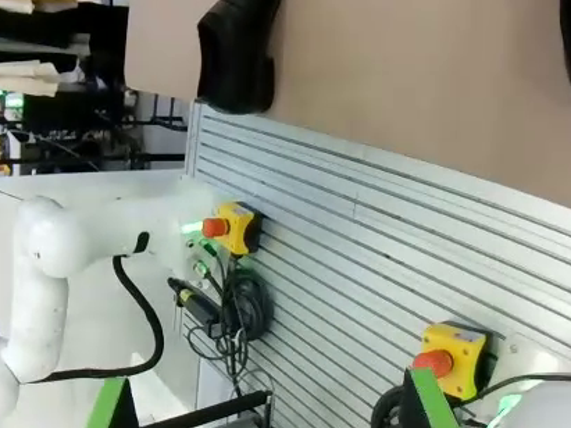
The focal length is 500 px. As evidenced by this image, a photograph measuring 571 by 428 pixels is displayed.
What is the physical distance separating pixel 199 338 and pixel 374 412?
0.541m

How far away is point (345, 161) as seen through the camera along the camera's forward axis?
2.519ft

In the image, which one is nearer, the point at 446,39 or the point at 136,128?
the point at 446,39

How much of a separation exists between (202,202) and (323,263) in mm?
327

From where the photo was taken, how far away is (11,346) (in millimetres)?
807

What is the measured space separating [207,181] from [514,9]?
78.4 centimetres

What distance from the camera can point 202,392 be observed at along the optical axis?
1210 mm

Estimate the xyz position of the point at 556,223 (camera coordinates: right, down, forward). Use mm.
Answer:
(308, 7, 519)

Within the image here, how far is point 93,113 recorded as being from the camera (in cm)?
314.8

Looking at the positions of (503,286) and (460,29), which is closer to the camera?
(460,29)

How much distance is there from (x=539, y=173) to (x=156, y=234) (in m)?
0.732

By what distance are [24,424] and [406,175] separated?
1666 mm

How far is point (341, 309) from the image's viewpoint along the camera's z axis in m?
0.801

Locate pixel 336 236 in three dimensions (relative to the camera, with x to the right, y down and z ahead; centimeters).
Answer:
(8.2, 3.6, 79.7)

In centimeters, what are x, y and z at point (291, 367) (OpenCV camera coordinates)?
(1.2, 28.4, 90.8)

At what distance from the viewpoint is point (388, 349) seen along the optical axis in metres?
0.727

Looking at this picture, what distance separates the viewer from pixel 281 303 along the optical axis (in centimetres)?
91.9

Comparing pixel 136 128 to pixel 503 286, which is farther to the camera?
pixel 136 128

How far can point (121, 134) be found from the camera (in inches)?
128.06

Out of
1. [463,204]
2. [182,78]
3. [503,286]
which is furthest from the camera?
[182,78]

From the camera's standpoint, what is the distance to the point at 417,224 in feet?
2.209

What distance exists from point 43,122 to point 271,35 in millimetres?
2818

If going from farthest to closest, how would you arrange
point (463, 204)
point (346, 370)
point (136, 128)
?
point (136, 128)
point (346, 370)
point (463, 204)
